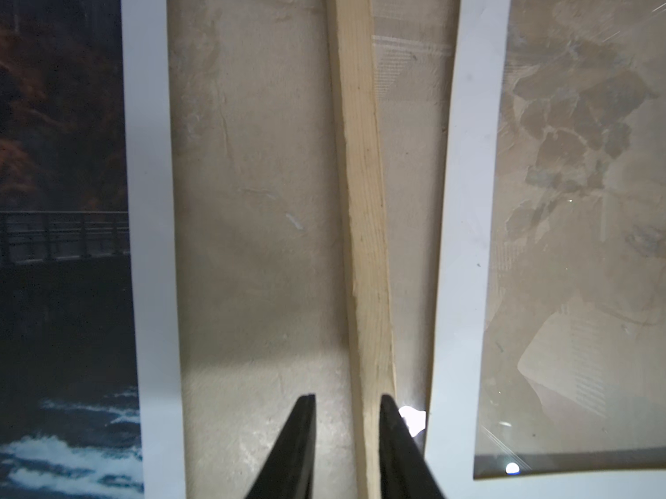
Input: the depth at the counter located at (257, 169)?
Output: 13.1 centimeters
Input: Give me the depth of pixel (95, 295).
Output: 12.1 centimeters
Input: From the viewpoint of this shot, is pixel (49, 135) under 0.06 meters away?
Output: No
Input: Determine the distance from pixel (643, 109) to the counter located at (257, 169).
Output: 21.1 centimeters
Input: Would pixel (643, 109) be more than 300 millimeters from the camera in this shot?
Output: No
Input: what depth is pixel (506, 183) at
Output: 14.7 centimeters
